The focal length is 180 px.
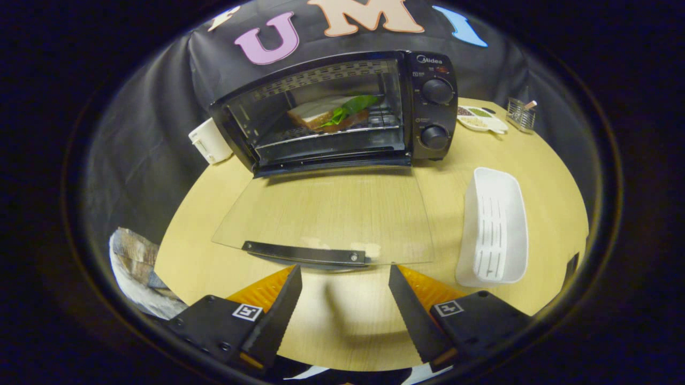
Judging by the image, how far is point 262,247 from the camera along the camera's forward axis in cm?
16.8

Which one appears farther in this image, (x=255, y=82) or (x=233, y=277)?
(x=233, y=277)

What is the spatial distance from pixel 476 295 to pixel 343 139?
0.269 metres

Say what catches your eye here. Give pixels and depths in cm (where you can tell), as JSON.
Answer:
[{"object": "white tray", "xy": [494, 232], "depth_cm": 16.3}, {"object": "wire holder", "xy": [520, 113]}, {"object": "white cup", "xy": [210, 141], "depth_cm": 37.4}, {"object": "round wooden table", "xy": [348, 321], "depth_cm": 14.3}, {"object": "glass door", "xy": [326, 213]}, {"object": "small divided dish", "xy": [481, 119], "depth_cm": 32.1}]

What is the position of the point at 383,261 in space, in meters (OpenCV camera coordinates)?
(0.041, 0.079, 0.183)

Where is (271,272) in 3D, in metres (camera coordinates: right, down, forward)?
(-0.096, 0.108, 0.193)

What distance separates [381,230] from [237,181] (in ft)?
1.078

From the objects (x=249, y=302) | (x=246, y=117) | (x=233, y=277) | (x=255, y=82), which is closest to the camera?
(x=249, y=302)

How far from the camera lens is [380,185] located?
252 millimetres

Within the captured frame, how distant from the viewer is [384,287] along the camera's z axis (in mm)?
163

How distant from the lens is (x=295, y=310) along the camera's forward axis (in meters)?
0.159

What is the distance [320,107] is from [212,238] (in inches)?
12.65

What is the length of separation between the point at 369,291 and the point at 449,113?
0.860 feet

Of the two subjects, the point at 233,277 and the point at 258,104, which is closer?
the point at 233,277

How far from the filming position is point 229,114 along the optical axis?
0.635ft

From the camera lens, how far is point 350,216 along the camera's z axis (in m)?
0.228

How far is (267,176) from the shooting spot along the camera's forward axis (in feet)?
0.913

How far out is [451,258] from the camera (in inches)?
6.58
